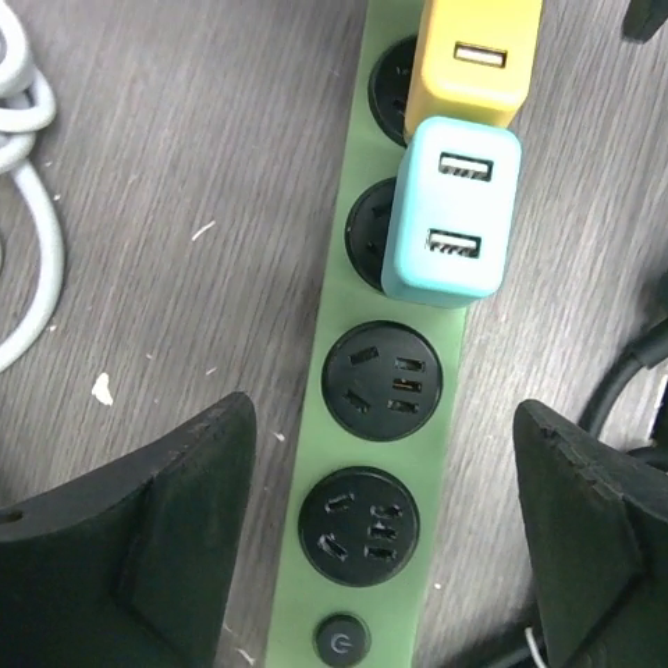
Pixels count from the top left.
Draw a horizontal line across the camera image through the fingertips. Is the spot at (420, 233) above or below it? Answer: Above.
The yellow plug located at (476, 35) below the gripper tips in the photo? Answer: No.
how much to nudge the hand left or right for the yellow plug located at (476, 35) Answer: Right: 2.2 cm.
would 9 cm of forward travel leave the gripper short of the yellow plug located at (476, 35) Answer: No.
